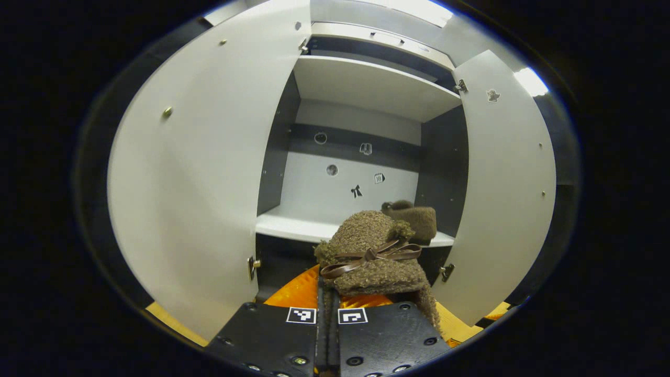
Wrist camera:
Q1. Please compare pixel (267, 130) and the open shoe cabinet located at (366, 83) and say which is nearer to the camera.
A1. Pixel (267, 130)

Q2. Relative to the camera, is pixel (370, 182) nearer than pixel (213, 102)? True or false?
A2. False

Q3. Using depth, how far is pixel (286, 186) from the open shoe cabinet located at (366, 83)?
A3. 46.2 cm

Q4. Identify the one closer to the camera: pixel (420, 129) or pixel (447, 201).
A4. Pixel (447, 201)

